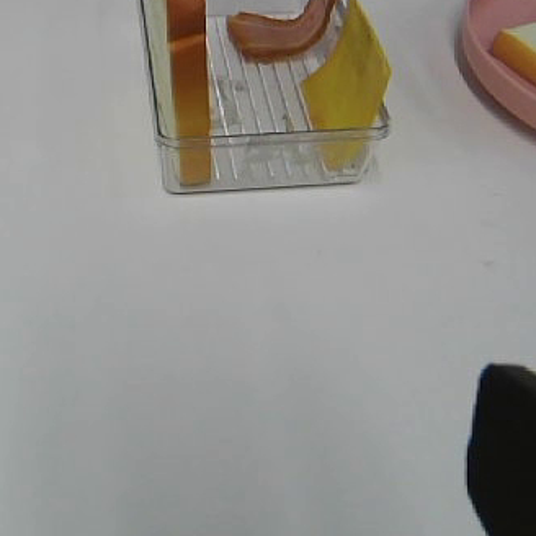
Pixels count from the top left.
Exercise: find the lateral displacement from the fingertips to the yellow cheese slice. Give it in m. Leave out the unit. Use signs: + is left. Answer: -0.125
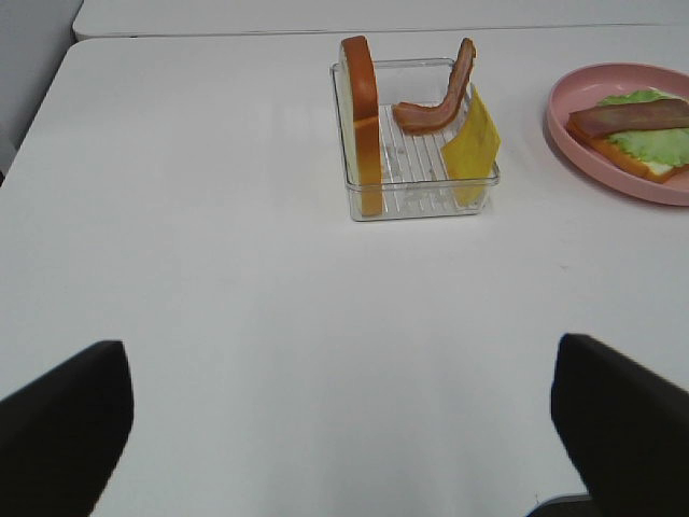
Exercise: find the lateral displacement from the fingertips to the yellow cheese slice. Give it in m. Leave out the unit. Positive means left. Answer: -0.126
